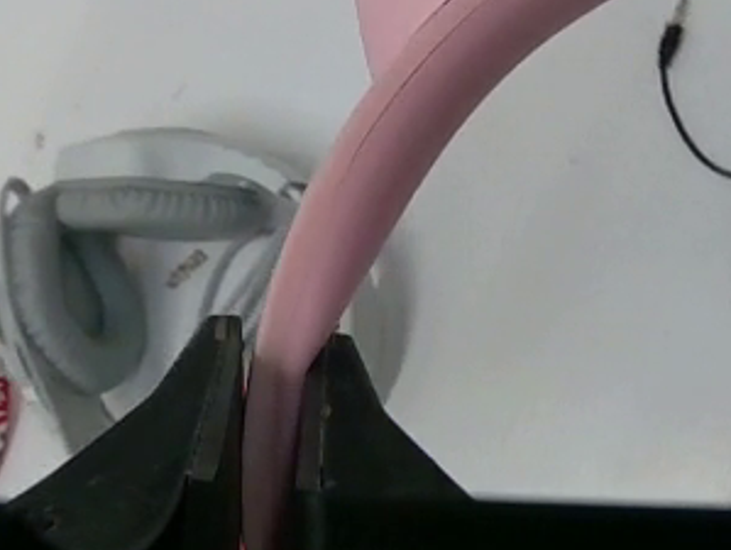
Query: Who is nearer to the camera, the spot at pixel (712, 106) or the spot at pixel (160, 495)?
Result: The spot at pixel (160, 495), by the look of it.
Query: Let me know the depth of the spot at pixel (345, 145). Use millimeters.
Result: Approximately 122 mm.
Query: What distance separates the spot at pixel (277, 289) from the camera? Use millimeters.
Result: The spot at pixel (277, 289) sits about 125 mm away.
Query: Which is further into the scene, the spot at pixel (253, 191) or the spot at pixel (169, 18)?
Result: That would be the spot at pixel (169, 18).
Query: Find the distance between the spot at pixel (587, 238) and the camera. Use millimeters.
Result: Looks like 451 mm.
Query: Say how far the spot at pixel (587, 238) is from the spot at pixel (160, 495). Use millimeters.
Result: roughly 389 mm
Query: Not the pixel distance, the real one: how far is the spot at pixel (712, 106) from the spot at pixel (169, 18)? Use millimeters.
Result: Around 340 mm, point to point.
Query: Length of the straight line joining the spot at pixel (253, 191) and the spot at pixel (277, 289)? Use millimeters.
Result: ~367 mm
